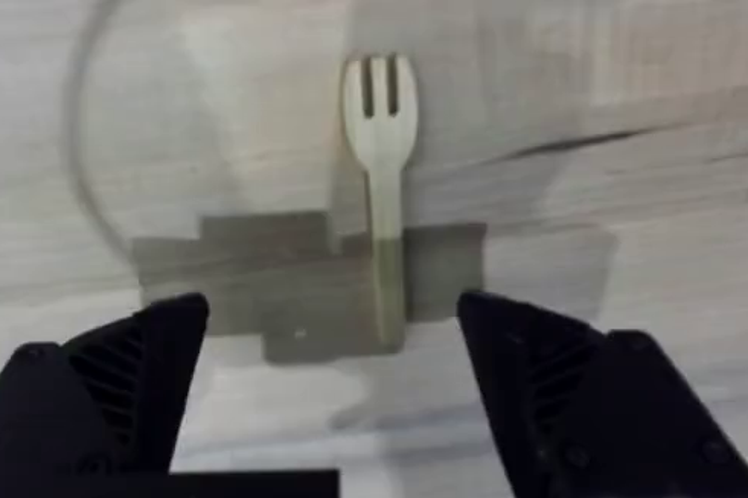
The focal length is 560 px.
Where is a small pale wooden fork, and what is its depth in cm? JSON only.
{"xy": [380, 108], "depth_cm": 19.1}
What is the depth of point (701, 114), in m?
0.201
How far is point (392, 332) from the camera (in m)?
0.228
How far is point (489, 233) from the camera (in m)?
0.216
